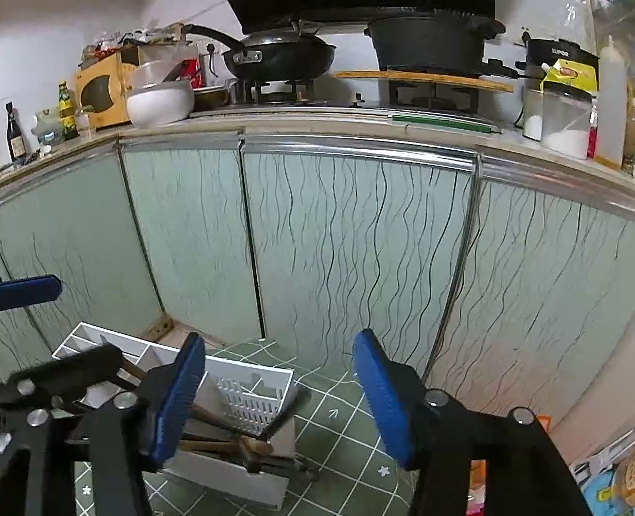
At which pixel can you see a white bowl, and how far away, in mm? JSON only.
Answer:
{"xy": [159, 105], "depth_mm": 649}

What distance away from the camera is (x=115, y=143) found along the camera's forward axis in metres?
0.74

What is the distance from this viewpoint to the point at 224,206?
2.284 ft

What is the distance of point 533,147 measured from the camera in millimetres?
398

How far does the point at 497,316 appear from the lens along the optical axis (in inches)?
20.70

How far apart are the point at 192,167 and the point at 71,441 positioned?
28.16 inches

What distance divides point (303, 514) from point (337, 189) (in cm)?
51.0

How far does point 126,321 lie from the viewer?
92.1 cm

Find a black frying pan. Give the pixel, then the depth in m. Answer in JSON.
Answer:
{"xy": [281, 56], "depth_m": 0.670}

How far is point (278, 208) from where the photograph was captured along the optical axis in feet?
2.10

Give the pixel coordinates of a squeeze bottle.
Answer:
(611, 98)

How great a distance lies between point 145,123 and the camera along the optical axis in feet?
2.22

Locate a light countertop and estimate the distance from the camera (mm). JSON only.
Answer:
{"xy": [332, 120], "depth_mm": 510}

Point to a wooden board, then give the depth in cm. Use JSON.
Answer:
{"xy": [425, 76], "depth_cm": 54.6}

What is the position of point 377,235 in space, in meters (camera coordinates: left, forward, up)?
(-0.112, 0.577, 0.041)

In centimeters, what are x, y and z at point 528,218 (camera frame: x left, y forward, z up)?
(-34.3, 42.6, 6.3)

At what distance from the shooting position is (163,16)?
1.06 meters

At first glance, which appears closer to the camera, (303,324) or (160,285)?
(303,324)

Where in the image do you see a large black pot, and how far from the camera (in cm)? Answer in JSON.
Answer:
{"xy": [429, 43], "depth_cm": 54.2}

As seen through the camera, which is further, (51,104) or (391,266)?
(51,104)

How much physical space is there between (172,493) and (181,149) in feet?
2.26

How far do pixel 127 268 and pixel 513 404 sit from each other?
3.846 ft

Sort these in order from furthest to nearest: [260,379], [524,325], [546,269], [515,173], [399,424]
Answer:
[524,325], [546,269], [515,173], [260,379], [399,424]
